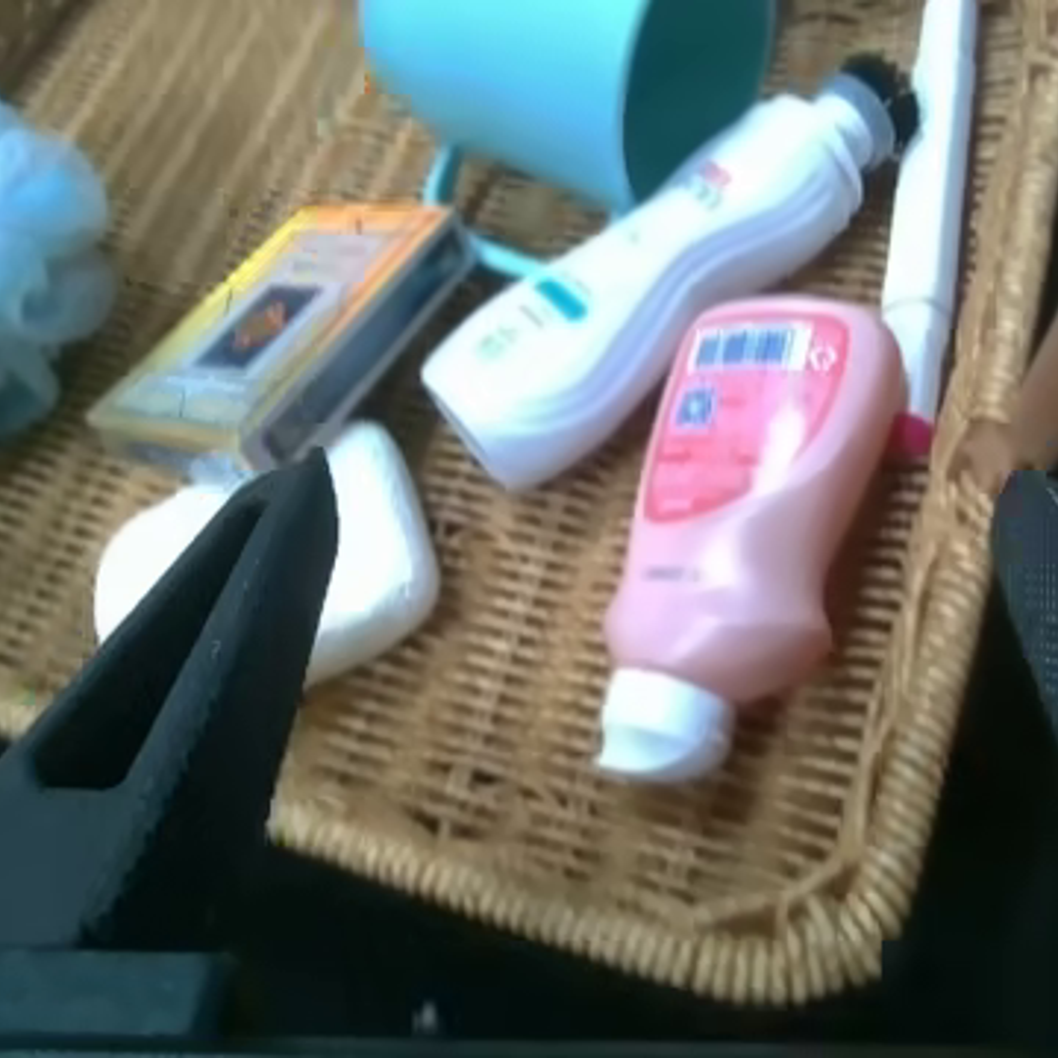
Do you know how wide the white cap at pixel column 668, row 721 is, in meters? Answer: 0.026 m
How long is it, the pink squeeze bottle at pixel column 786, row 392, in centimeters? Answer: 11.2 cm
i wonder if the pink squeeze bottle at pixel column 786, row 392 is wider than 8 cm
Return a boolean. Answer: false
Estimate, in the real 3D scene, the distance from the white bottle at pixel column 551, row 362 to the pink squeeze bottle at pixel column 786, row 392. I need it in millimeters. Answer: 57 mm
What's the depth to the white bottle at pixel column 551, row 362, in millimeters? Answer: 228 mm
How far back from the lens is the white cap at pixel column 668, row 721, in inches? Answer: 7.7 in
